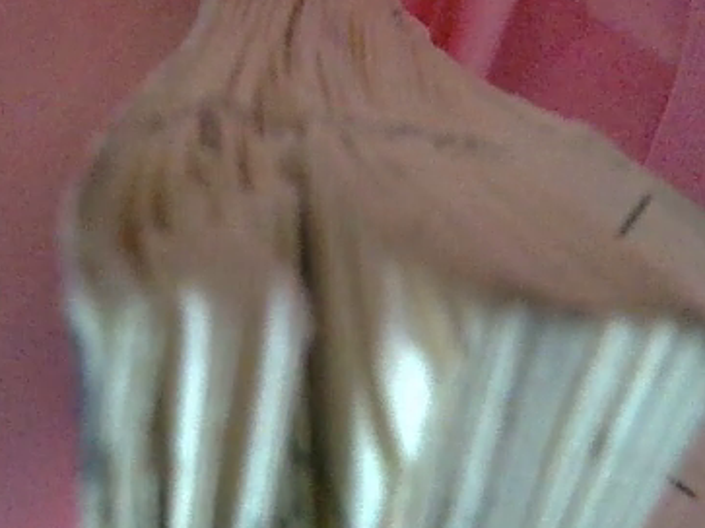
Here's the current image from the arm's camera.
The photo places the surface at <599, 492> at a depth of 5.8 centimetres.
From the viewpoint of this photo, the surface at <406, 466> is 5.3 centimetres away.
The camera is separated from the surface at <272, 210> by 6.0 centimetres.
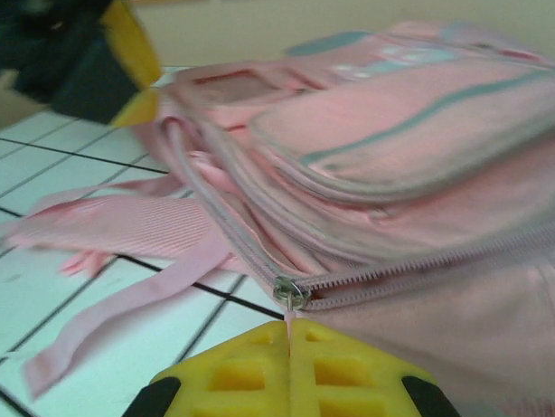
The photo places the surface at <23, 159> at a depth of 42.7 centimetres.
From the viewpoint of this photo, the surface at <126, 103> is 22.4 centimetres away.
The camera is separated from the surface at <111, 233> by 27.2 centimetres.
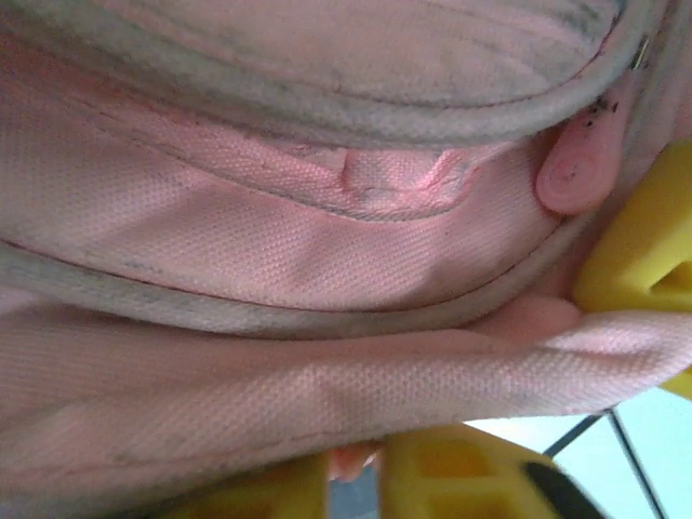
The photo places the surface at <647, 324> at a depth of 6.4 centimetres.
From the viewpoint of this photo, the surface at <314, 433> is 5.6 centimetres away.
The camera is separated from the surface at <47, 147> by 6.3 centimetres.
